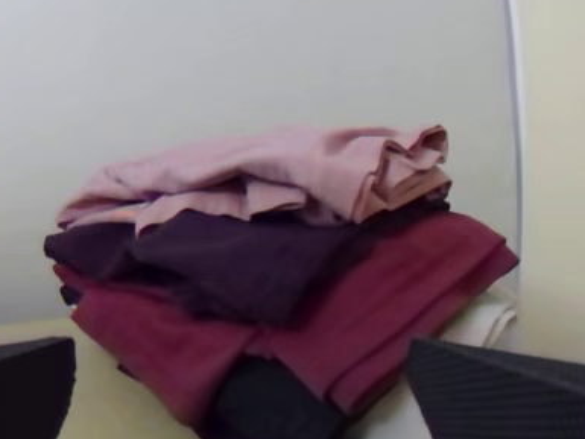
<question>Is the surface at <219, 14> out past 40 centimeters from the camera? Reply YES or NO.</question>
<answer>YES</answer>
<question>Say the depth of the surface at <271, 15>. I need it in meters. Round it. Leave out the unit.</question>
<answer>0.60</answer>
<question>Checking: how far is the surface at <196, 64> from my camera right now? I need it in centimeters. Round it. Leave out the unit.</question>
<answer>58</answer>
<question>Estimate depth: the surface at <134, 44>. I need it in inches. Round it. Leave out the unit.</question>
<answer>22</answer>
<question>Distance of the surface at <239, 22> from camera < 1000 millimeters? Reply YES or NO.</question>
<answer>YES</answer>
